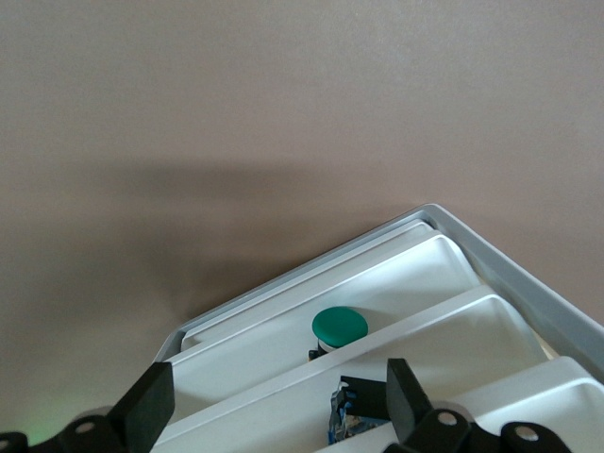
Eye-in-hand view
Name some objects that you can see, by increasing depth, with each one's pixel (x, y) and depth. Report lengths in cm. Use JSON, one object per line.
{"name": "white plastic tray", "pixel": [471, 340], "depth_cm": 18.8}
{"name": "white plastic tray", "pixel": [400, 277], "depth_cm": 25.7}

